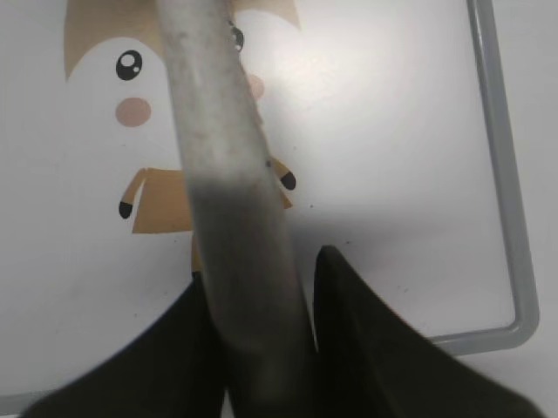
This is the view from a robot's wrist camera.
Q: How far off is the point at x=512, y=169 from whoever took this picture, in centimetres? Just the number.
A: 14.8
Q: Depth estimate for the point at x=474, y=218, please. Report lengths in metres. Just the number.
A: 0.150
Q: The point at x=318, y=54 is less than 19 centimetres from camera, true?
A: yes
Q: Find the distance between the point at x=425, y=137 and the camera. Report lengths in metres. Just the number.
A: 0.150
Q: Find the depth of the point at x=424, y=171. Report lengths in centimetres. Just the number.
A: 15.1
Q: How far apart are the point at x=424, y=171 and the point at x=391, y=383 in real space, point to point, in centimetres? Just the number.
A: 10.1
